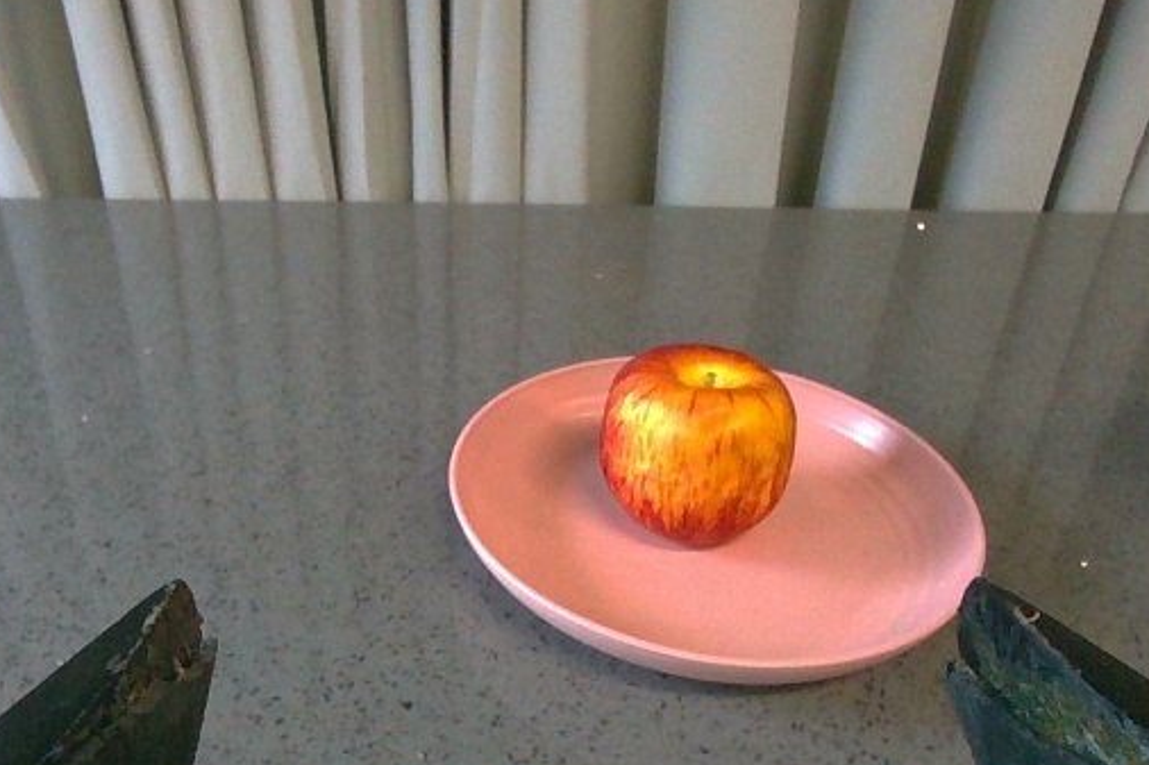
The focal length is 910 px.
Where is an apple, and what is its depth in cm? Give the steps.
Pixel: (695, 448)
Edge pixels: (672, 538), (719, 348)
Apparent span = √((719 − 672)² + (538 − 348)²) = 196 px
Real span ≈ 7.3 cm
Distance from the camera = focal length × real span / apparent span = 910 × 7.3 / 196 = 33.9 cm
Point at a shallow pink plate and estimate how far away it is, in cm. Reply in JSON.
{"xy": [861, 561], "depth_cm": 33.2}
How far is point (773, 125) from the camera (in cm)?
68.2
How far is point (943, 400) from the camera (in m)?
0.454
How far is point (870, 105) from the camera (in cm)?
67.3
